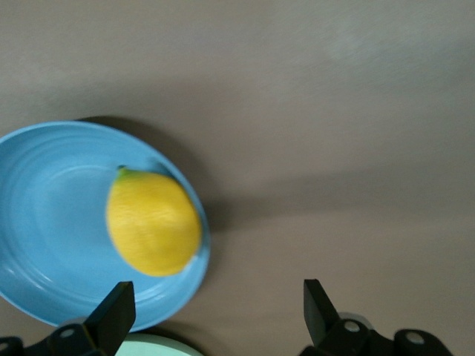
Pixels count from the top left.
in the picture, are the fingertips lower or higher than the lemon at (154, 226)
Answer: In the picture, the fingertips appear lower than the lemon at (154, 226).
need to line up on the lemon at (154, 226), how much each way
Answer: For the TCP to aim directly at the lemon at (154, 226), the required in-plane correction is 49 millimetres to the left and 21 millimetres up.
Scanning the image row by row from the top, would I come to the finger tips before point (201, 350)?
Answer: Yes.
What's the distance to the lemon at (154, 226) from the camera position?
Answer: The depth of the lemon at (154, 226) is 204 millimetres.
